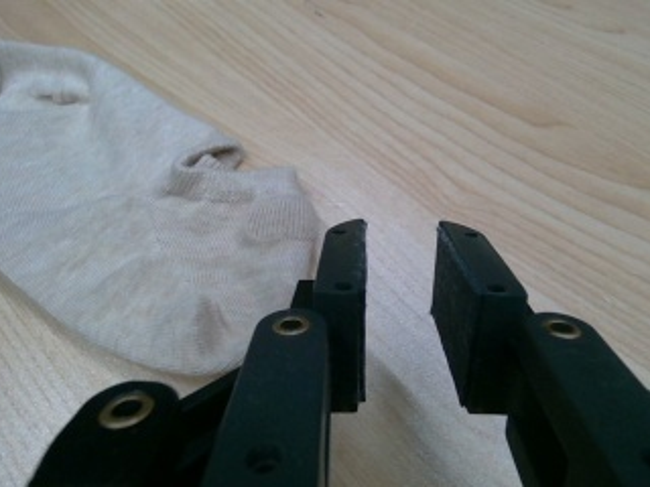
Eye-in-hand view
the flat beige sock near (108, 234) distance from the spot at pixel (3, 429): 2 in
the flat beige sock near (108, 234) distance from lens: 6 in
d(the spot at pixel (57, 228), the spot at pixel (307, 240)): 3 in
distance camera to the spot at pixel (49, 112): 7 in
